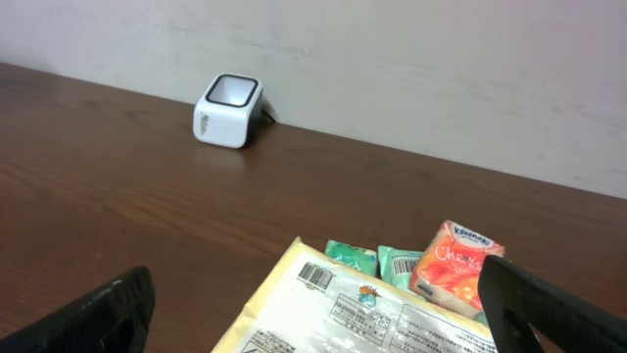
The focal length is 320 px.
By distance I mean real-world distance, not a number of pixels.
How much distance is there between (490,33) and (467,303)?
1.429 feet

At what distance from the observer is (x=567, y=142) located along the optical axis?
0.537m

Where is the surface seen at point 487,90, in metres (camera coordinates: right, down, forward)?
(0.294, -0.141, 0.526)

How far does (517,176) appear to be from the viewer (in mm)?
571

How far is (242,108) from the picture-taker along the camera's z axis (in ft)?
1.617

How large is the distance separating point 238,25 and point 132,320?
577mm

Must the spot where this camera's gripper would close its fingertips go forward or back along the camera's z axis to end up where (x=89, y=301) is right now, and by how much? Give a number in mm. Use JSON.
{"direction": "back", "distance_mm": 26}

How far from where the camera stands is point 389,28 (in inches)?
20.24

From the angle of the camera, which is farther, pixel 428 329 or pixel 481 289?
pixel 428 329

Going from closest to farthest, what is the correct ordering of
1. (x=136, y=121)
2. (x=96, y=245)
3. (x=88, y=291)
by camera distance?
(x=88, y=291) < (x=96, y=245) < (x=136, y=121)

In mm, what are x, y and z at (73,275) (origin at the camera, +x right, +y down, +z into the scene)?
(-209, 88, 277)

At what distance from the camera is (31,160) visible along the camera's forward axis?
16.34 inches

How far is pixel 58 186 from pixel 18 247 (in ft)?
0.334

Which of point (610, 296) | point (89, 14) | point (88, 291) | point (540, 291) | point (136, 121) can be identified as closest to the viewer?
point (540, 291)

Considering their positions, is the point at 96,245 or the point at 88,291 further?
the point at 96,245

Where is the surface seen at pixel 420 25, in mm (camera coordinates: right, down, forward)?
(175, -238, 502)

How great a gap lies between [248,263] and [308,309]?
0.332 ft

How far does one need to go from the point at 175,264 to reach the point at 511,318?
0.291 meters

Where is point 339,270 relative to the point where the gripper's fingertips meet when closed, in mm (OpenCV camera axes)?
(23, 42, 162)

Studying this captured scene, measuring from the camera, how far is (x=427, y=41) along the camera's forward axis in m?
0.511

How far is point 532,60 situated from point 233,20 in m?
0.497

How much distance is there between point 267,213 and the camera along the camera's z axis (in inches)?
15.22

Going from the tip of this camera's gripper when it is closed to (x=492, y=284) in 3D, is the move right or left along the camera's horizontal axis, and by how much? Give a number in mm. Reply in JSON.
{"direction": "right", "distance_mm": 49}

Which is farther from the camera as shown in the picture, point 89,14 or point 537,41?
point 89,14

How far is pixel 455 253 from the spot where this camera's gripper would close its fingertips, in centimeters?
20.0

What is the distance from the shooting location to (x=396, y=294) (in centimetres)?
24.2

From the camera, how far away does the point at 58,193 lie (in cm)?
36.5
